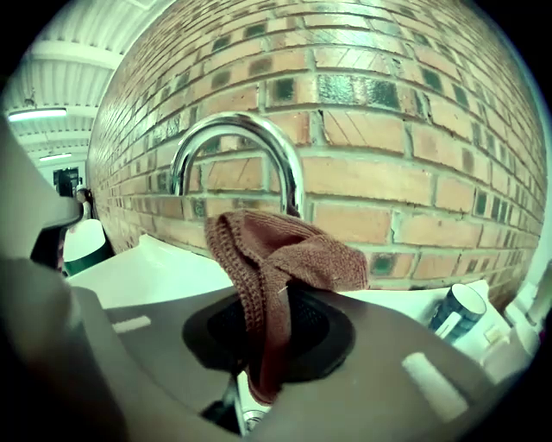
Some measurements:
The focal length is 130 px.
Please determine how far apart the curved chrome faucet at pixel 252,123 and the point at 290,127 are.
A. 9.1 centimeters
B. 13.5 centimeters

A. 9.1 centimeters

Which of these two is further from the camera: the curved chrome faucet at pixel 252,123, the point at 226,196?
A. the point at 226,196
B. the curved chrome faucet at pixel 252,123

A. the point at 226,196

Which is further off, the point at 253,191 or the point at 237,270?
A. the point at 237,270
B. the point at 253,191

B. the point at 253,191

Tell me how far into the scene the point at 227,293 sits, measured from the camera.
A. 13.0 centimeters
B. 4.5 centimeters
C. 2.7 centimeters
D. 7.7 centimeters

D. 7.7 centimeters

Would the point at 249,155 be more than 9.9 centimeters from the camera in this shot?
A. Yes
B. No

A. Yes

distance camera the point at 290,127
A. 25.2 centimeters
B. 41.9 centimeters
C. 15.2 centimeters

C. 15.2 centimeters

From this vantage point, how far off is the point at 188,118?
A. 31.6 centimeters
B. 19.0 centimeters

B. 19.0 centimeters

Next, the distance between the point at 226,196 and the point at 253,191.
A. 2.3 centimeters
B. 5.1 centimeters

B. 5.1 centimeters

